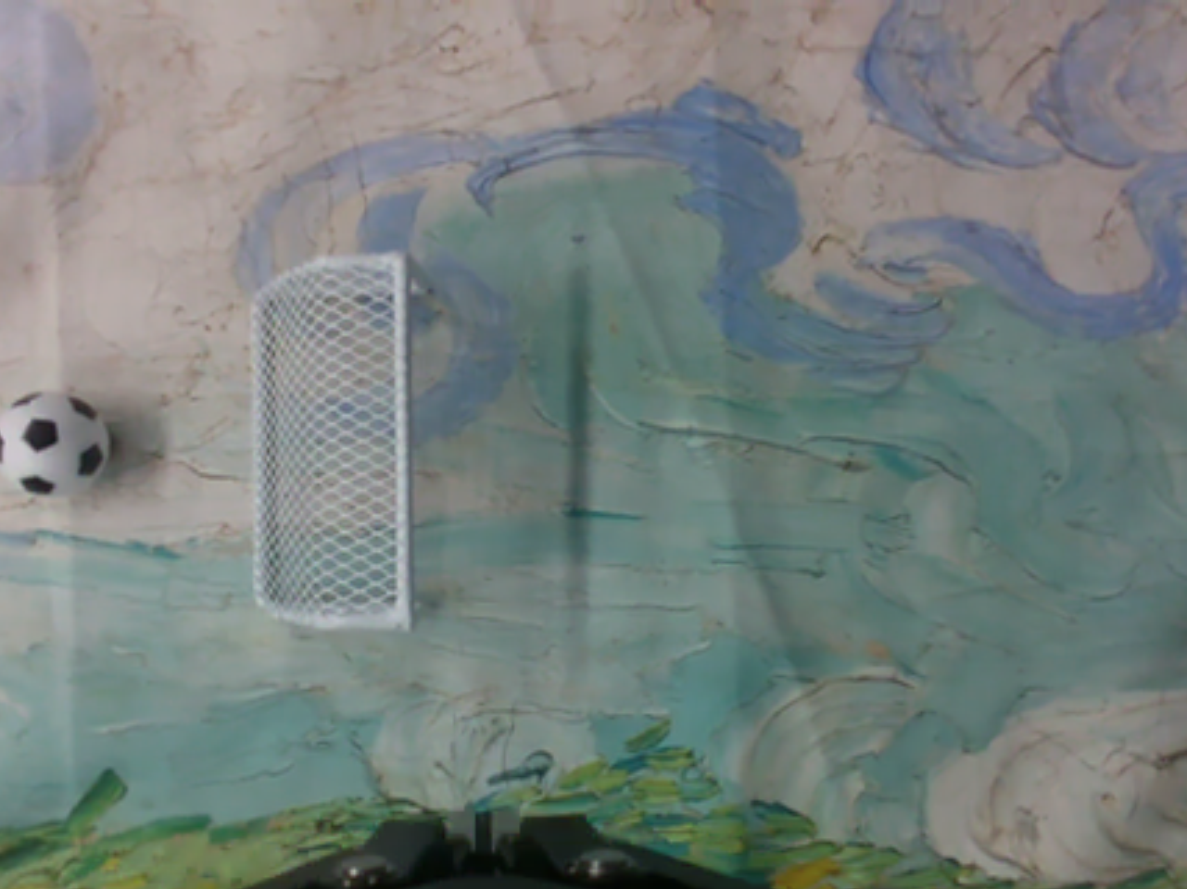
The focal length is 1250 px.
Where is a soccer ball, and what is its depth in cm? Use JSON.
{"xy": [48, 440], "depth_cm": 39.7}
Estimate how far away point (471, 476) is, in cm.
42.4
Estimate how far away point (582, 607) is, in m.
0.423
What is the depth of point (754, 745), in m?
0.419
